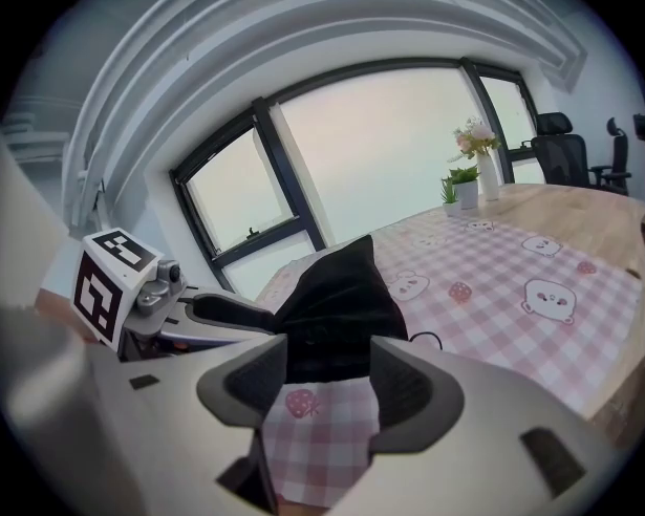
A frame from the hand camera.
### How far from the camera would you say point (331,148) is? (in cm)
about 92.0 cm

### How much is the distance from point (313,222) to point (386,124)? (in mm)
about 845 mm

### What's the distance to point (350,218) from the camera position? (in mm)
about 1065 mm

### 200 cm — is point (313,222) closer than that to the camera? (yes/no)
yes

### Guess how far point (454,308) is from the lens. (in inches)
about 6.5 in

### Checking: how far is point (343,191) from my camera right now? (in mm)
about 1009 mm

